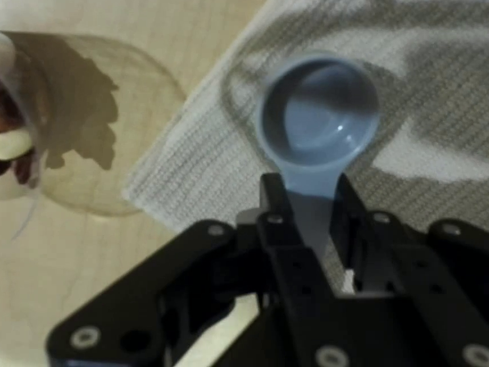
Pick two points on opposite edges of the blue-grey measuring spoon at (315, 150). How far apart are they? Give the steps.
Physical size ~ 3.7 cm
Opposite edges: (256, 125), (348, 164)
Size in pixels = sqrt((348 - 256)**2 + (164 - 125)**2) = 100 px
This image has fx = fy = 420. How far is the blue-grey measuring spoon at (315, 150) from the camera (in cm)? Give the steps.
Distance from the camera = focal length * physical size / size in pixels = 420 * 3.7 / 100 = 15.5 cm
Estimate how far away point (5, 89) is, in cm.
14.5
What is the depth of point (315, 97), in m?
0.155
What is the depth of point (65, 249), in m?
0.220
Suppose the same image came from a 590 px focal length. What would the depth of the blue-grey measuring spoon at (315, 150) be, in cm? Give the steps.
Distance from the camera = focal length * physical size / size in pixels = 590 * 3.7 / 100 = 21.8 cm
